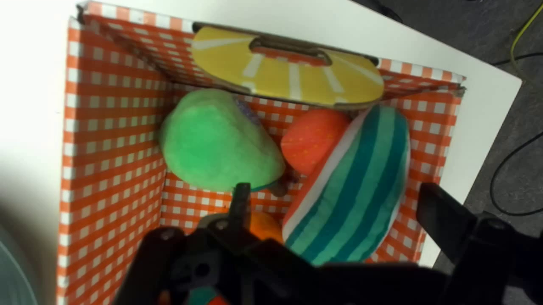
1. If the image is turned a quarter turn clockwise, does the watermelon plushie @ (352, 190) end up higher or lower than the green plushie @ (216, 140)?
Lower.
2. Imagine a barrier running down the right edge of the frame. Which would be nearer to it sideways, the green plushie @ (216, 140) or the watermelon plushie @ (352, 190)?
The watermelon plushie.
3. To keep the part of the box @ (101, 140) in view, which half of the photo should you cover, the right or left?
Right.
